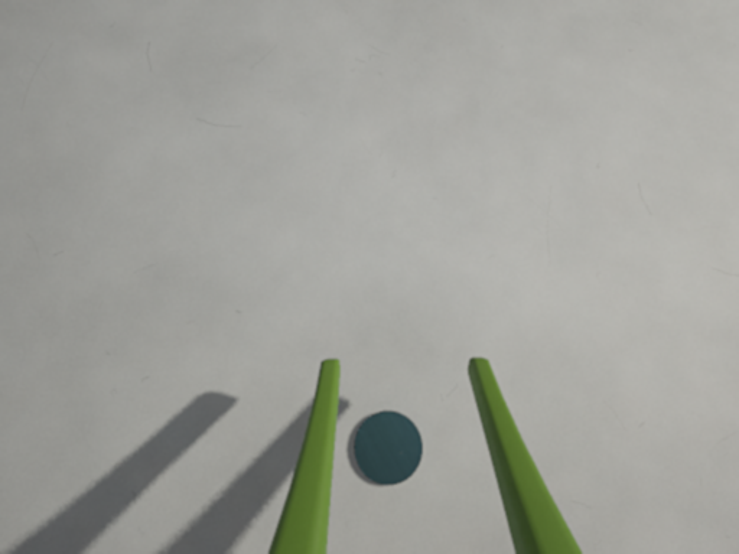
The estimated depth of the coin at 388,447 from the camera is 0.14 m.
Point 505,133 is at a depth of 0.19 m.
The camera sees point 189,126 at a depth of 0.18 m.
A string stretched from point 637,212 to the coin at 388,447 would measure 0.15 m.
